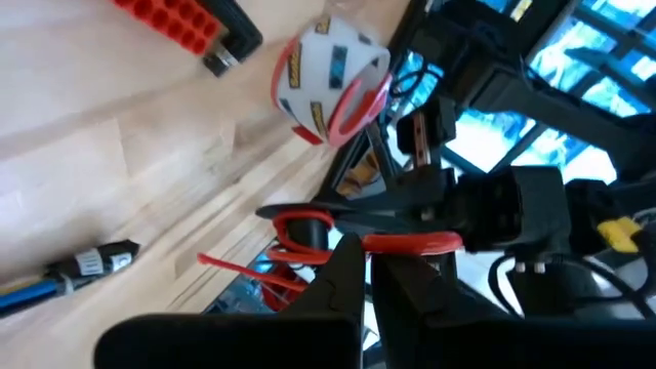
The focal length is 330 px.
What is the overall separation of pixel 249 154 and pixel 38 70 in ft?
0.591

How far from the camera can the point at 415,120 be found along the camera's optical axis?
10.74 inches

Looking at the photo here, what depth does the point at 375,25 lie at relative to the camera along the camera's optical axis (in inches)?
14.02

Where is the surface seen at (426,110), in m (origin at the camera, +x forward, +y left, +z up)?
(0.265, -0.077, 0.062)

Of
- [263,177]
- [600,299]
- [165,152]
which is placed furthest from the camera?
[263,177]

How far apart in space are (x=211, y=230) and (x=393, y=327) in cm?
27.3

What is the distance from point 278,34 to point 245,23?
64mm

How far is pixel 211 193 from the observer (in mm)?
267

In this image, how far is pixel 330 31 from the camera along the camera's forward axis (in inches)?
9.26

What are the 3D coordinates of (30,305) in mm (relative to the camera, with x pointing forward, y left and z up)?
(145, 133, -52)

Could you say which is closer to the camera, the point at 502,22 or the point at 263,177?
the point at 263,177

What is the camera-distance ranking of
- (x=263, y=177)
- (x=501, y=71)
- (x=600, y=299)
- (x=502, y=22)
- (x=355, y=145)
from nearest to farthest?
(x=600, y=299) < (x=263, y=177) < (x=501, y=71) < (x=355, y=145) < (x=502, y=22)

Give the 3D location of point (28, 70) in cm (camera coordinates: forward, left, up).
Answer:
(10.3, 9.5, 3.7)

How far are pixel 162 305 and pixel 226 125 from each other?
0.701 ft

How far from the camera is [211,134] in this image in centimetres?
21.5

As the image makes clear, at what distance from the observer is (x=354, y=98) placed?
29.3 cm

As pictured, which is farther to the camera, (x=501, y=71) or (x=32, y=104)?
(x=501, y=71)

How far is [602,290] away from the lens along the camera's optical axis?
0.249 m

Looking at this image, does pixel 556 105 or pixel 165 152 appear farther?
pixel 556 105

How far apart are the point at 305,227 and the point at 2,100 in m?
0.146

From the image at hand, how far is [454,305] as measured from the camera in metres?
0.058

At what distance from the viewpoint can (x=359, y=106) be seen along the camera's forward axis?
293 mm

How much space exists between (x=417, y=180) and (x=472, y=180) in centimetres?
4.0
